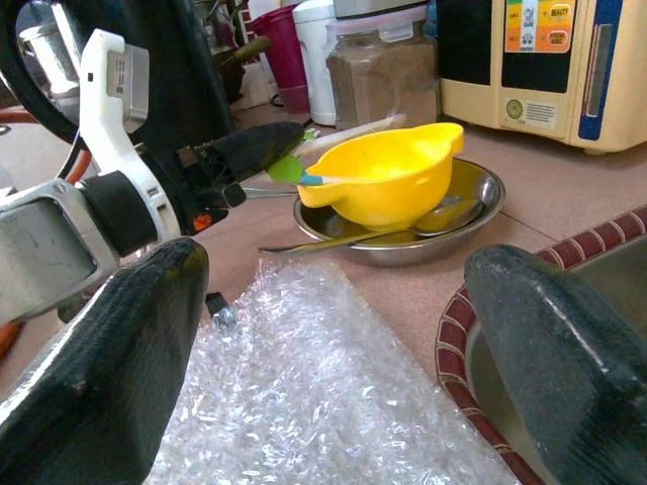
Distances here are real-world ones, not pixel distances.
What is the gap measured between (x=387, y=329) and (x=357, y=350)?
1.9cm

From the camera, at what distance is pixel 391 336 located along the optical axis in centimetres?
17.8

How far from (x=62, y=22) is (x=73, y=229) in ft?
0.981

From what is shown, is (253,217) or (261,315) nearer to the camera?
(261,315)

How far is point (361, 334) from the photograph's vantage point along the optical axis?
0.181 m

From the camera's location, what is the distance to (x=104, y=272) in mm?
197

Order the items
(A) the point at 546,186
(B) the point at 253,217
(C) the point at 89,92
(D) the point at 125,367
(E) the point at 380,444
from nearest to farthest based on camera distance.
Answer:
(D) the point at 125,367 < (E) the point at 380,444 < (C) the point at 89,92 < (A) the point at 546,186 < (B) the point at 253,217

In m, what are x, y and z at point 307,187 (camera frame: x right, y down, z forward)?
(-0.010, -0.036, 0.284)

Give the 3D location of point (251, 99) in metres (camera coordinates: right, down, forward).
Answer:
(-0.138, -0.273, 0.791)

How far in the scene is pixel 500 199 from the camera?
0.916 ft

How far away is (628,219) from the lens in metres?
0.281

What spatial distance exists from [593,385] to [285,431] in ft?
0.410

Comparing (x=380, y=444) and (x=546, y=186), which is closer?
(x=380, y=444)

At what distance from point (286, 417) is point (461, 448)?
2.68 inches

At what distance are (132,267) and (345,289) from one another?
148mm

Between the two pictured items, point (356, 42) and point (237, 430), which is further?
point (356, 42)

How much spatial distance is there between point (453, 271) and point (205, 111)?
31.9 centimetres

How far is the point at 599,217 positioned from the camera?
28.9 cm

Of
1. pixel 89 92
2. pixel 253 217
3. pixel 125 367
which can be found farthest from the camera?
pixel 253 217

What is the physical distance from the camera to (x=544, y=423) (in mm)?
72

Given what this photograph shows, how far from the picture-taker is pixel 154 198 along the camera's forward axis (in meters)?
0.210

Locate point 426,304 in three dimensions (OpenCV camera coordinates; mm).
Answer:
(63, 40, 244)

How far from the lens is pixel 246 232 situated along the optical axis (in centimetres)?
37.0
